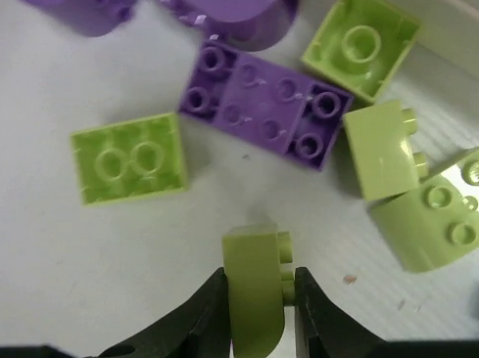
**The purple lego seen at [288, 112] width?**
About 3.1 centimeters.

**How long is the purple lego seen at [288, 112] please?**
About 6.2 centimeters.

**Tell me the distance from the viewpoint to the purple lego seen at [288, 112].**
About 15.0 centimeters.

